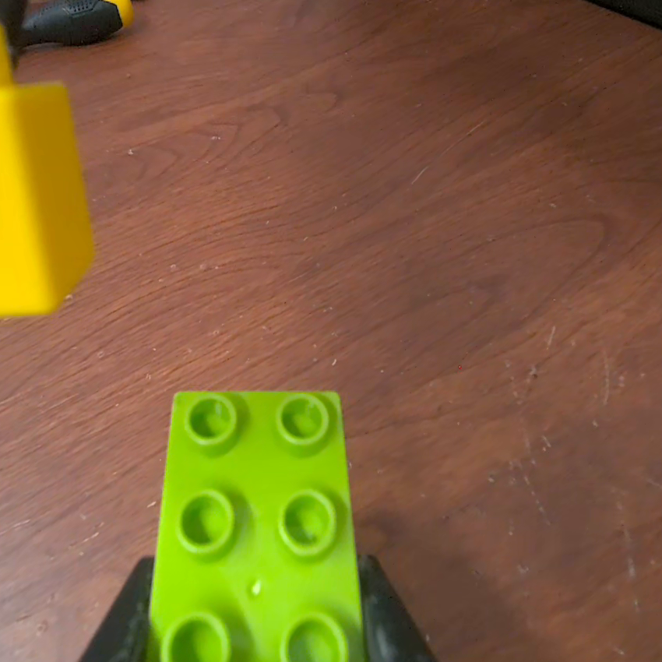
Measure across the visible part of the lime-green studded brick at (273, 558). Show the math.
True span ≈ 3.0 cm
Endpoints: (156, 558), (355, 558)
Span in pixels = 355 - 156 = 199 px
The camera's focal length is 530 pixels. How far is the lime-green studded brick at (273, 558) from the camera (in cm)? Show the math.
Distance from the camera = focal length × true span / span in pixels = 530 × 3.0 / 199 = 8.0 cm
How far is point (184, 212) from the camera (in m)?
0.227
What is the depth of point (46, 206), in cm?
5.7
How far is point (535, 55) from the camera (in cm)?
27.5
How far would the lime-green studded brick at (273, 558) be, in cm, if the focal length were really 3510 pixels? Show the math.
Distance from the camera = focal length × true span / span in pixels = 3510 × 3.0 / 199 = 52.9 cm
